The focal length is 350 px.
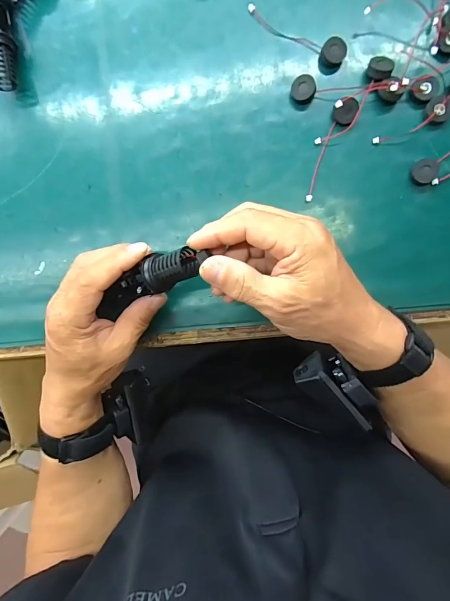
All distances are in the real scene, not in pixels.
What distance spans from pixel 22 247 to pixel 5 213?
0.04 m

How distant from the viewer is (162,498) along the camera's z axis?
11.75 inches

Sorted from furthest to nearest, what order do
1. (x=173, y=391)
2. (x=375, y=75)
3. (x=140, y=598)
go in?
(x=173, y=391) → (x=375, y=75) → (x=140, y=598)

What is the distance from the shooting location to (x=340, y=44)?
0.29 meters

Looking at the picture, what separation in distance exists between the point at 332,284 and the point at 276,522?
161mm

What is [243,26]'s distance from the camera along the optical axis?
307 millimetres

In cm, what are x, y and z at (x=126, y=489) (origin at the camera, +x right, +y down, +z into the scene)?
(-10.3, 19.6, 36.4)

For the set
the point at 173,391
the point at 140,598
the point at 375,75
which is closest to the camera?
the point at 140,598

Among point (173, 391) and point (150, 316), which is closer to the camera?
point (150, 316)

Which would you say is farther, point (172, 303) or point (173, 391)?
point (173, 391)

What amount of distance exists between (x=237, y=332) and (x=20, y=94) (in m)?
0.30

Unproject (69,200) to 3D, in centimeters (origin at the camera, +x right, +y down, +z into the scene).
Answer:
(-15.0, -9.7, 33.2)

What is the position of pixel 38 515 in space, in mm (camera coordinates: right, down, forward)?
(-166, 191, 310)

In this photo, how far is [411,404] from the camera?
0.27 metres

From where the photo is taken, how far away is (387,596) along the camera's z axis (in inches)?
7.26

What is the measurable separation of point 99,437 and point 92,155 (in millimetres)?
261

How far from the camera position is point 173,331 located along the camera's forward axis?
33.7 centimetres

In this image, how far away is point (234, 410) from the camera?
14.63 inches

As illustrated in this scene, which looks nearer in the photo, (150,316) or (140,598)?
(140,598)

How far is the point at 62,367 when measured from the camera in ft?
0.89

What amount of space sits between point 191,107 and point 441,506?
370 mm

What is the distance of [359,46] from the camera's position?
0.999 feet

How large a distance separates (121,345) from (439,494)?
260 millimetres
